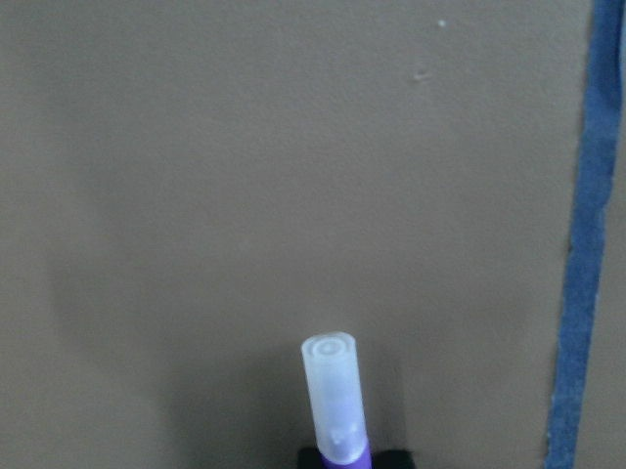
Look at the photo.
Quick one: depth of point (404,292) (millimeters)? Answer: 131
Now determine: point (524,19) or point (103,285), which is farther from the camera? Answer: point (103,285)
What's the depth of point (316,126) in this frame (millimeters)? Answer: 118
